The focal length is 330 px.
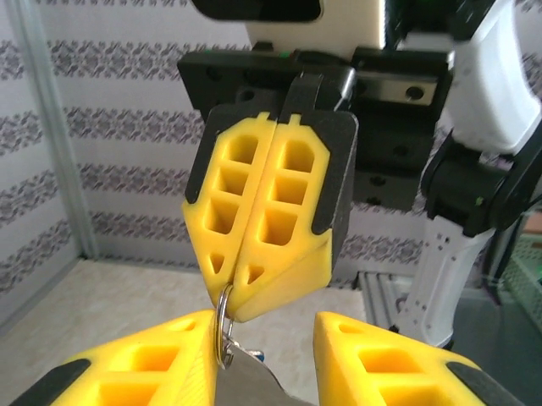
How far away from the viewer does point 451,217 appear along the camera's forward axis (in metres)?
0.38

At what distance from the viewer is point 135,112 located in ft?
2.39

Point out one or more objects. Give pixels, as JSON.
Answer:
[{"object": "wire ring", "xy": [222, 328]}]

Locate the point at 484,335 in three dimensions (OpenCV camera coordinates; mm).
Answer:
(437, 258, 655)

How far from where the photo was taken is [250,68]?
0.12 metres

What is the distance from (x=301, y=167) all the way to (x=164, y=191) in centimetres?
74.1

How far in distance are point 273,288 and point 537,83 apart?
0.74m

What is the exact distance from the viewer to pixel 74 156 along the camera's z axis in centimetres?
79.9

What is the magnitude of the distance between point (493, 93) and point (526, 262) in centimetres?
74.3

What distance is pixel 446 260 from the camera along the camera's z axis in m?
0.40

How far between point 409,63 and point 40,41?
2.662 ft

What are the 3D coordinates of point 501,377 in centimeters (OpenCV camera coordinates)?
(41.2, 30.0, 57.3)

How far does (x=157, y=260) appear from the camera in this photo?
913 mm

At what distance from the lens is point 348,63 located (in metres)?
0.13

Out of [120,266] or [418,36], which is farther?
[120,266]

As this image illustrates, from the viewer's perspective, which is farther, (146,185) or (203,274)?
(146,185)

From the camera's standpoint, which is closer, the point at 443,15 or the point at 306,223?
the point at 306,223

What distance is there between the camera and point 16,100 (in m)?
0.67
